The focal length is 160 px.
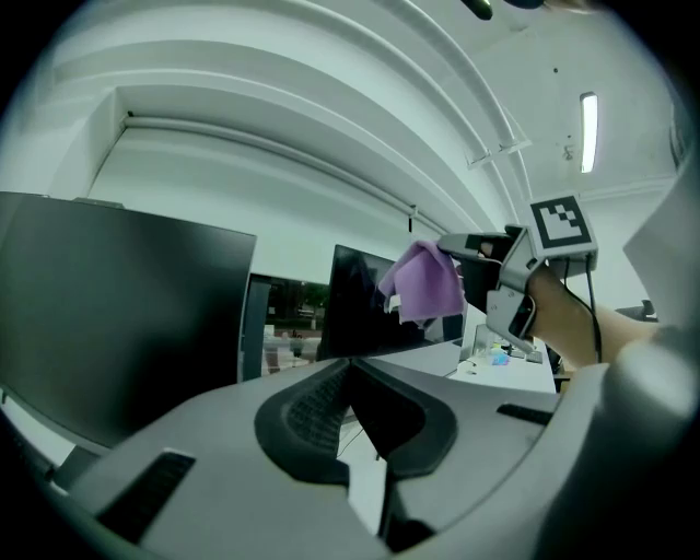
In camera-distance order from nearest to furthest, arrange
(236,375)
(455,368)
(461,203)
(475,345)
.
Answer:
1. (236,375)
2. (455,368)
3. (475,345)
4. (461,203)

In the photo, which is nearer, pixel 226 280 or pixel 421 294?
pixel 226 280

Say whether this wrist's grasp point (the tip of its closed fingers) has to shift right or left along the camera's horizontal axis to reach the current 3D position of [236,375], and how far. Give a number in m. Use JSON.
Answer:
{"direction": "left", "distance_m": 0.156}

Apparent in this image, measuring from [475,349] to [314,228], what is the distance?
1.476 m

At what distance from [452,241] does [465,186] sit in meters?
1.300

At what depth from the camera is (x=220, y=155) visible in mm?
506

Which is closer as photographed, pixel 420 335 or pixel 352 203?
pixel 420 335

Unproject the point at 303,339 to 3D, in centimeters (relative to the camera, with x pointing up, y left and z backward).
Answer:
(-28.6, 21.7, -71.3)

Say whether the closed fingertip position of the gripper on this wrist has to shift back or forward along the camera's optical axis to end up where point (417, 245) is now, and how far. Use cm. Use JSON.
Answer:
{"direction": "forward", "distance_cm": 13.5}

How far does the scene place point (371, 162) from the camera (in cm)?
75.4

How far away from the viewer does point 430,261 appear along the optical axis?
229mm

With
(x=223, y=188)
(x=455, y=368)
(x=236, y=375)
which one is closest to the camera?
(x=236, y=375)

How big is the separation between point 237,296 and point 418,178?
3.470 feet

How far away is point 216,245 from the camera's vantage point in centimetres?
18.0

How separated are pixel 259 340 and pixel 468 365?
127.7cm

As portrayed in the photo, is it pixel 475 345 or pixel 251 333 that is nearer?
pixel 251 333

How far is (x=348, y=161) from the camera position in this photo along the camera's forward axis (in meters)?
0.758

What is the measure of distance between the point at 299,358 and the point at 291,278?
36.6 centimetres

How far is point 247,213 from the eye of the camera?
57.6cm

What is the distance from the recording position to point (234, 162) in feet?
1.779

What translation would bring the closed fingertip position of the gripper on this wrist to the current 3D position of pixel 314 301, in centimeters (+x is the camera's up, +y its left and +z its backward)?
(-5.9, 17.7, -63.9)

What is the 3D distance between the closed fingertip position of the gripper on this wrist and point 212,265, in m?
0.208

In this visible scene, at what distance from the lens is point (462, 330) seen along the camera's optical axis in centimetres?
60.6

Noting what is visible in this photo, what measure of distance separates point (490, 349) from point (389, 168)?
4.753 feet

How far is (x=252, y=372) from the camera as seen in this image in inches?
23.11

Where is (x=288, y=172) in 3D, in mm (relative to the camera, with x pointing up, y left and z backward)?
(494, 296, -676)

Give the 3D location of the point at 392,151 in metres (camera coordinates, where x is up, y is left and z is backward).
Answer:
(0.679, -0.222, -0.754)
